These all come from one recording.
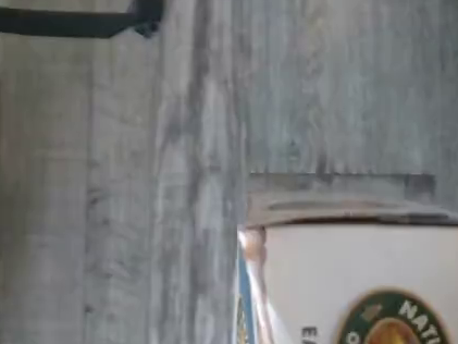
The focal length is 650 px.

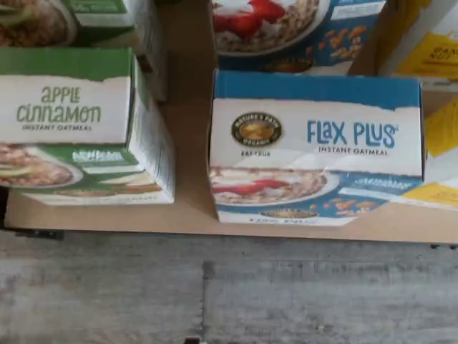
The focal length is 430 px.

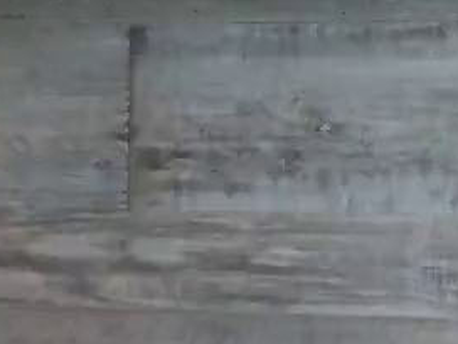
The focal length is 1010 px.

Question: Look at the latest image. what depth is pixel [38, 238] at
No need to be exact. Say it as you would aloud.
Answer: Seven hundred seven millimetres.

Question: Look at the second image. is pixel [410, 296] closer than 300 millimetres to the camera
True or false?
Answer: False.

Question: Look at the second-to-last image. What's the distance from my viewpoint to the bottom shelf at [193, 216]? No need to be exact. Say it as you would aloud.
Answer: Four hundred forty-six millimetres.

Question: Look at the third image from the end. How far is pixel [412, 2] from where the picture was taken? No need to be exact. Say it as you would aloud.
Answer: Four hundred sixty-three millimetres.

